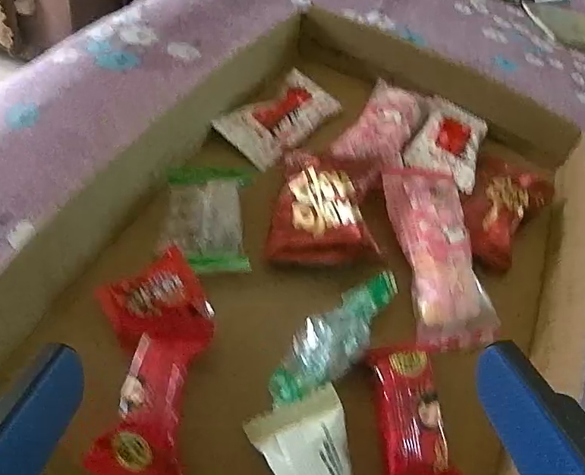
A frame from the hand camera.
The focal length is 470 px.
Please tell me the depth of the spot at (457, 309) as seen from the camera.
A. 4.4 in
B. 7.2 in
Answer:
B
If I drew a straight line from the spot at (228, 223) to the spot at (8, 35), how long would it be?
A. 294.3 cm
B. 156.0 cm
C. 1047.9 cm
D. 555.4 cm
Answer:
B
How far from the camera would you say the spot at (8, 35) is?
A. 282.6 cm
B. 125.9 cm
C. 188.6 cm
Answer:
B
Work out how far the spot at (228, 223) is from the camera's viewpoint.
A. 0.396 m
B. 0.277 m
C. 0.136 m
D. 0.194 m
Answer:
D
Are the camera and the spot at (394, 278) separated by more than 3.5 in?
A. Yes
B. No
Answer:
A
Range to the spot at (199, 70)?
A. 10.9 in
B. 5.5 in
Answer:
A
